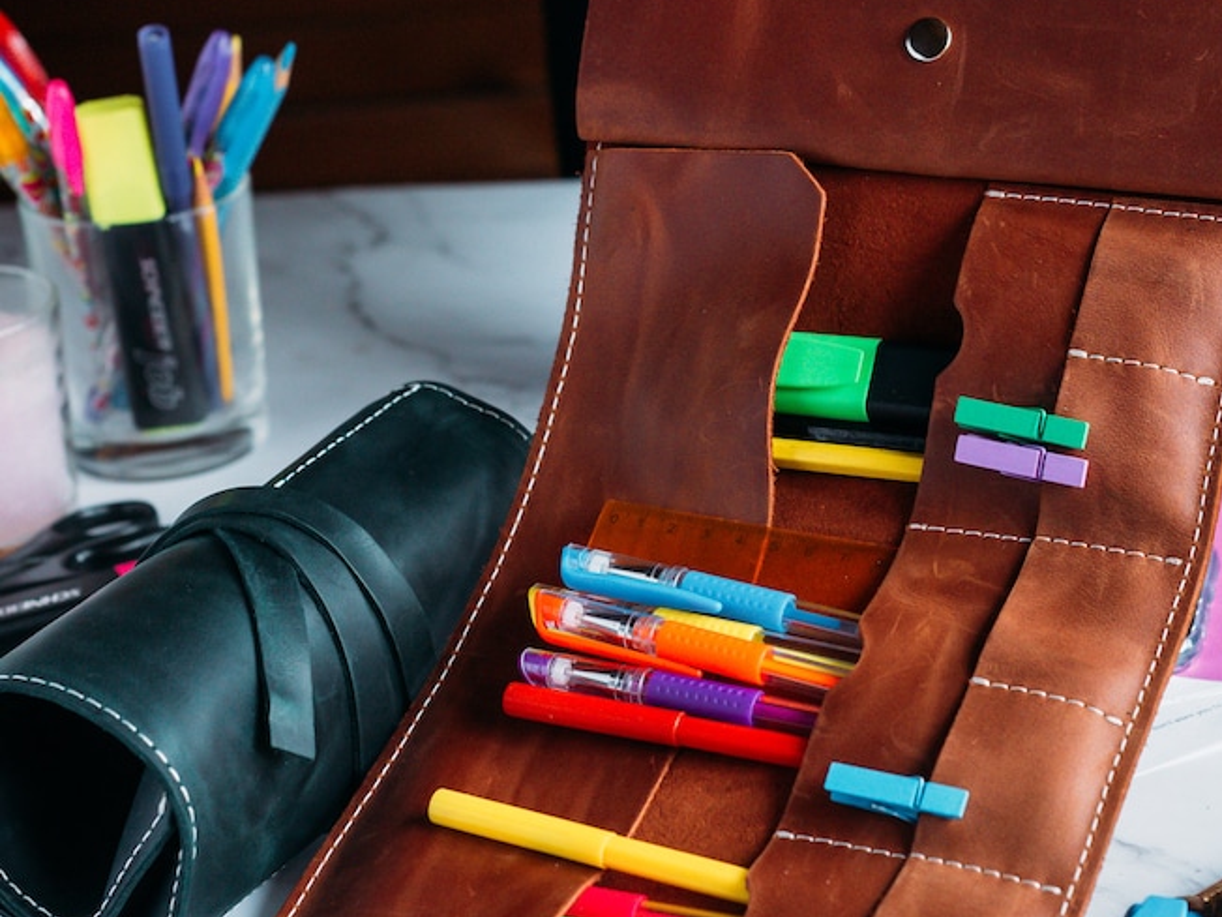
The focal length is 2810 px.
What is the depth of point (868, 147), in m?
0.882
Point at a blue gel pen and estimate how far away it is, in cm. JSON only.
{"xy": [701, 595], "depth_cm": 82.4}
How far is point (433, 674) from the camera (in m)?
0.840
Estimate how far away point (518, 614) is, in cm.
85.3
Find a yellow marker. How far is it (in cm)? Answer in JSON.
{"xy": [587, 846], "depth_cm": 77.6}
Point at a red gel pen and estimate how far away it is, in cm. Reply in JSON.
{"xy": [651, 722], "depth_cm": 80.4}
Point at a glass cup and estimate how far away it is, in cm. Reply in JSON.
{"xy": [156, 336], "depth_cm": 100.4}
